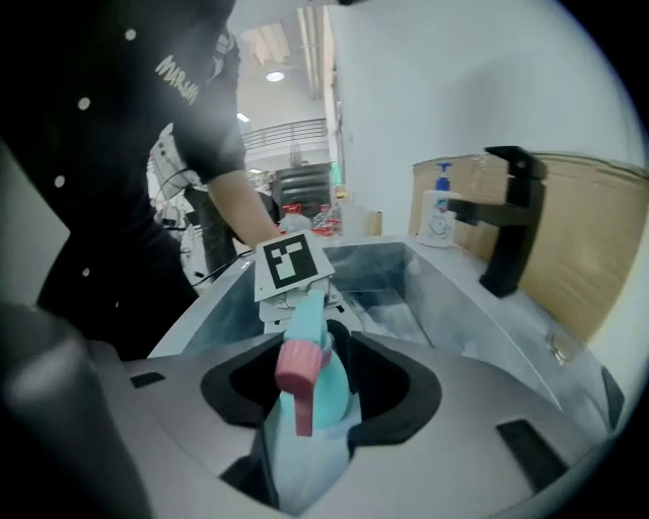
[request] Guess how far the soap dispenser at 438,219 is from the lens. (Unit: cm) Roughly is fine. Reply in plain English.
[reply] Roughly 26 centimetres.
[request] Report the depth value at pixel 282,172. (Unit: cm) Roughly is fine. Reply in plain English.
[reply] It's 123 centimetres away.
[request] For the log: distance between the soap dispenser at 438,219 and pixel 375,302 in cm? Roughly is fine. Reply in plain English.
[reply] I'd say 23 centimetres.
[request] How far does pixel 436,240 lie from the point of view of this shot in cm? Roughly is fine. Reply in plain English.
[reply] I'd say 27 centimetres.
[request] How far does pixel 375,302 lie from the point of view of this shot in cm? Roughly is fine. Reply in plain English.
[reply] I'd estimate 35 centimetres.
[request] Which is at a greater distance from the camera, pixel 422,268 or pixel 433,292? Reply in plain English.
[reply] Pixel 422,268 is more distant.
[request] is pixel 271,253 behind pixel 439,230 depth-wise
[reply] No.
